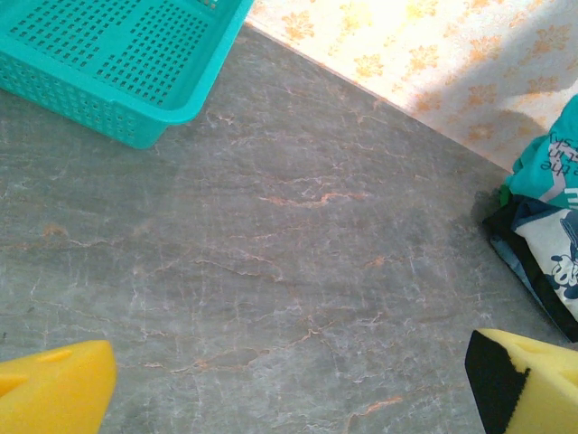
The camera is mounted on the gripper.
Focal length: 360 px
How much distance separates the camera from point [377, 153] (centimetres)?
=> 59.0 centimetres.
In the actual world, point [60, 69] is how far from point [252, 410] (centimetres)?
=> 33.0 centimetres.
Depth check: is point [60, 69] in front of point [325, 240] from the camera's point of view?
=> Yep.
